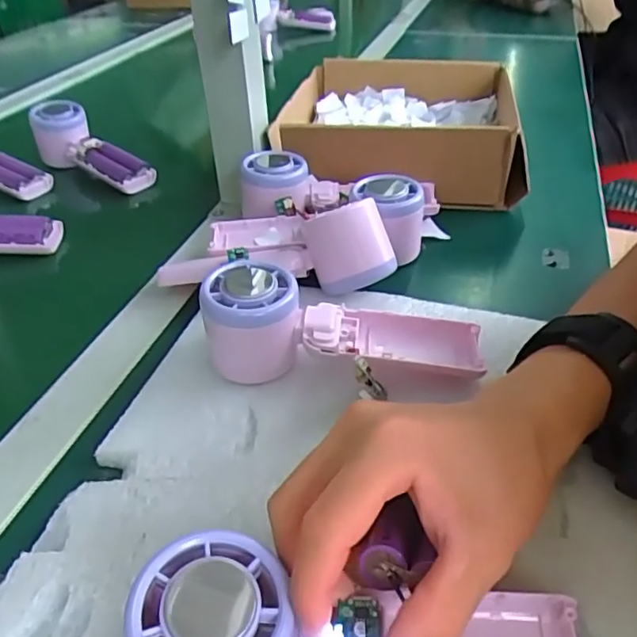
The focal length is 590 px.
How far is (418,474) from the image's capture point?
0.20m

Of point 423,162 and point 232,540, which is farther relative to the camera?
point 423,162

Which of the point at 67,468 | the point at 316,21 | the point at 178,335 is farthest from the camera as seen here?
the point at 316,21

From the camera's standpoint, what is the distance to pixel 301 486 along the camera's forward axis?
0.732ft

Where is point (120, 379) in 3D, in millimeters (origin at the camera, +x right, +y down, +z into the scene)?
(-124, 39, 371)

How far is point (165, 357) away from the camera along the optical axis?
376 mm

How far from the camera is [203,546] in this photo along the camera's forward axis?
213 mm

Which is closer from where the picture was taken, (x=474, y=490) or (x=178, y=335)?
(x=474, y=490)

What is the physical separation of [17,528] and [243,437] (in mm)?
118

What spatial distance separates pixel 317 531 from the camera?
0.19 m

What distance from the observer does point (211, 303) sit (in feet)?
1.07

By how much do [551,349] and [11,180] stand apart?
1.735 ft

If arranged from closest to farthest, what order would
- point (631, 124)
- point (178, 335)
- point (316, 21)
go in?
point (178, 335)
point (316, 21)
point (631, 124)

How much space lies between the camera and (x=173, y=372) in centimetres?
36.7

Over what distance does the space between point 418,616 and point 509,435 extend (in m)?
0.08

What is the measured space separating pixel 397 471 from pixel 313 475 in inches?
1.44

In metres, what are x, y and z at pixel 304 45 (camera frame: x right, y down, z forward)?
(-0.026, -0.513, 1.109)

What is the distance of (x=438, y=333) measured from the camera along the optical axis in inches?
14.28

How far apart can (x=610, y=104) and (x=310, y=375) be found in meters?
1.20

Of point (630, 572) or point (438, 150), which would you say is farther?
point (438, 150)

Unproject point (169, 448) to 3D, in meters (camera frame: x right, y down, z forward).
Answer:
(-0.080, 0.070, 0.316)

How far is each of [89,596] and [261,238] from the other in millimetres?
289

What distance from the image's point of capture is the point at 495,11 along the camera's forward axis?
3.993ft
